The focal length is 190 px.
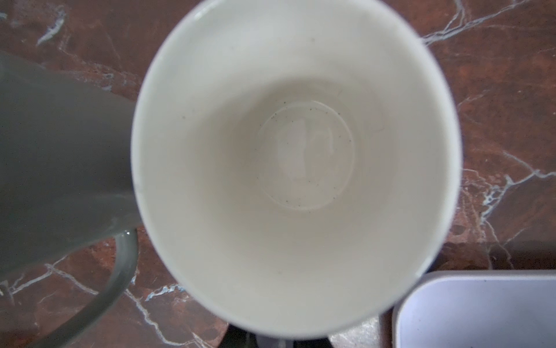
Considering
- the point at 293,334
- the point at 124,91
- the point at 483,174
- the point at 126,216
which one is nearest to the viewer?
the point at 293,334

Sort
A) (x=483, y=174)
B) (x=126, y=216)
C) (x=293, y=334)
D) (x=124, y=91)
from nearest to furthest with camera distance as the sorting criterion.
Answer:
(x=293, y=334)
(x=126, y=216)
(x=483, y=174)
(x=124, y=91)

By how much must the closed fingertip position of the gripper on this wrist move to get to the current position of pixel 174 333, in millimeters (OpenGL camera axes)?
(-84, -73, -67)

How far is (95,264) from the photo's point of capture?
167 millimetres

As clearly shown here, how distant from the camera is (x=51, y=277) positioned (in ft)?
0.567

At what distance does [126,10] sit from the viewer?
15.2 centimetres

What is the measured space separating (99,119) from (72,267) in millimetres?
170

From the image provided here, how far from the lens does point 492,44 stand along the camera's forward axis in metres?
0.124

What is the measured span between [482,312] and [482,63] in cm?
15.1

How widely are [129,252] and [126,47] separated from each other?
14.5cm

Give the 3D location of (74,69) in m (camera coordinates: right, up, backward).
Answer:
(-0.166, 0.080, -0.160)

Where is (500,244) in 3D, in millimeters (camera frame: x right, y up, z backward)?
(148, -44, -129)

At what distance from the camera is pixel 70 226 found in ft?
0.234

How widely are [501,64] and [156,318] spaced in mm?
304

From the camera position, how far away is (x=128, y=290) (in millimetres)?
164

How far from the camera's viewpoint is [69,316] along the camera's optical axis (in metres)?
0.173

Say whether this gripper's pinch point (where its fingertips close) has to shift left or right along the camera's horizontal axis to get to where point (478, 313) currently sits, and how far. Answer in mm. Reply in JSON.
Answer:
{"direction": "right", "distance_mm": 135}

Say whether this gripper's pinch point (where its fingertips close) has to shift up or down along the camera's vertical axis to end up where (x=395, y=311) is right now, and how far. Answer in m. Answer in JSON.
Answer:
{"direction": "down", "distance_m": 0.035}

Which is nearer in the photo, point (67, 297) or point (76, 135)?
point (76, 135)

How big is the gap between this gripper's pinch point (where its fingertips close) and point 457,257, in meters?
0.129

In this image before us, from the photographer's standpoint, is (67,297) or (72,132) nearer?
(72,132)

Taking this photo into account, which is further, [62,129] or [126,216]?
[126,216]

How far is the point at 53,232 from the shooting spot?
0.066 metres

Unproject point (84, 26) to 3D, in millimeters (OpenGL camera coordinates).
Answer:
(-155, 110, -157)

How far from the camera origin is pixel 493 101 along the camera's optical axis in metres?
0.125

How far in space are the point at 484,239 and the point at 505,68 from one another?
0.341 feet

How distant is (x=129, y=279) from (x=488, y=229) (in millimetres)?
232
